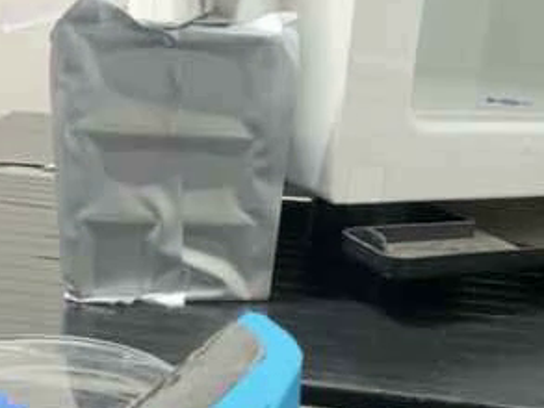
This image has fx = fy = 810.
[request] How far away does the spot at (338, 334) sit from the point where this was shot? [centimeters] Round it. Answer in JSON.
[reply] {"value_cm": 32}
[request] What distance separates the spot at (396, 368) from the camera? [centimeters] Round it. Answer in JSON.
[reply] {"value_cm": 29}
[request] How far is the spot at (8, 78) from me, looking through this camera? [centimeters] Round it. Answer in JSON.
[reply] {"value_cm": 125}
[request] What's the camera's distance to the spot at (461, 63)? [centimeters] Round it. Answer in JSON.
[reply] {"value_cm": 69}
